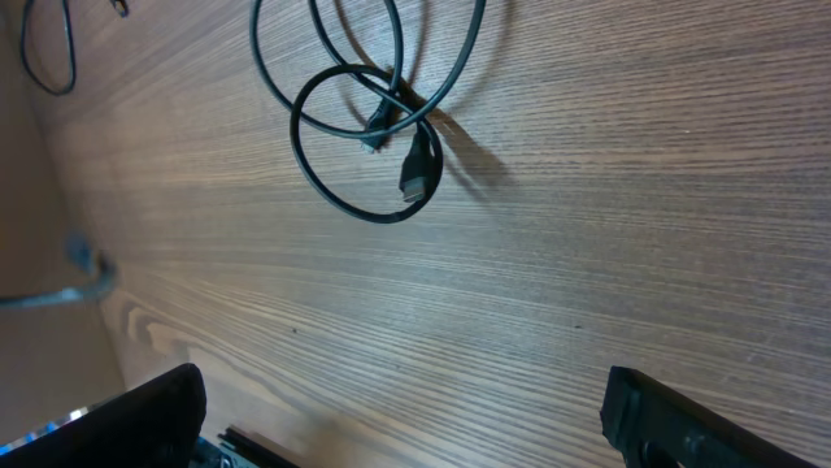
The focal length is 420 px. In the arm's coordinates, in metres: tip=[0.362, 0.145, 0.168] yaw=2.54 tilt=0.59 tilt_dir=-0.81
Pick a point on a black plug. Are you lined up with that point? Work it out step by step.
Black plug: pixel (417, 168)
Going straight down, the gripper lands at: (586, 215)
Gap right in the picture ≈ -0.104 m
Gap up in the picture ≈ 0.019 m
Picture right, in the arm's axes = (cos(yaw), sin(yaw)) = (cos(2.54), sin(2.54)) = (-0.824, 0.566)
Picture up, in the arm's axes = (-sin(yaw), cos(yaw)) = (-0.566, -0.824)
Move = gap right × picture right + gap up × picture up = -0.104 × (-0.824, 0.566) + 0.019 × (-0.566, -0.824) = (0.075, -0.075) m
Target = tip + move = (0.362, 0.145) + (0.075, -0.075) = (0.437, 0.070) m
Distance to move = √(0.075² + (-0.075)²) = 0.106 m
Lined up (within 0.02 m)? 0.106 ≥ 0.02, so no
